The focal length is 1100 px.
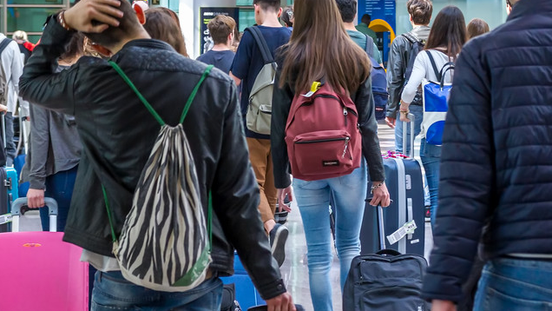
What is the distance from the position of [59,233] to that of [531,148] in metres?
3.32

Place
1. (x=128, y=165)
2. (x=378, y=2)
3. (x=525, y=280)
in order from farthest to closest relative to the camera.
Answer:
(x=378, y=2)
(x=128, y=165)
(x=525, y=280)

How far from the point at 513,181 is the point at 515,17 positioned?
1.39ft

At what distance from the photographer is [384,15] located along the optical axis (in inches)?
876

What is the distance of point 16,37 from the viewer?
1521 centimetres

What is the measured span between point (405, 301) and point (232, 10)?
16114 millimetres

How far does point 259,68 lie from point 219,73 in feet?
12.0

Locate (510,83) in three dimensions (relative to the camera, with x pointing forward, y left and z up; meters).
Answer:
(2.60, -0.56, 0.17)

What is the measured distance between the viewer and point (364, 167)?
227 inches

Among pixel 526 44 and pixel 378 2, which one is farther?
pixel 378 2

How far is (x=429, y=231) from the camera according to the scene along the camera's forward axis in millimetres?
9658

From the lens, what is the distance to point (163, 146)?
3.11 metres

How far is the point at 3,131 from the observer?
8715 mm

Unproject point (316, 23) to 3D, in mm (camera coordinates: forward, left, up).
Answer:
(5454, -201, 659)

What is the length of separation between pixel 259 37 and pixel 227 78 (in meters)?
3.55

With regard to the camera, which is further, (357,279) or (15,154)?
(15,154)

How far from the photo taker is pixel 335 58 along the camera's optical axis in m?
5.44

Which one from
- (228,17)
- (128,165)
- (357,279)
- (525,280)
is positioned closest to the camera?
(525,280)

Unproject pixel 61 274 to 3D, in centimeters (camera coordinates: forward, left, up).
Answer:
(537, 103, -57)

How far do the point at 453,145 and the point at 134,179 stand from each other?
0.99 metres

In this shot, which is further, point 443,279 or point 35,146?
point 35,146

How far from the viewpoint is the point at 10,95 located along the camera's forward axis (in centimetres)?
967

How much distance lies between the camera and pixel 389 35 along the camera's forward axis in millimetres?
22302
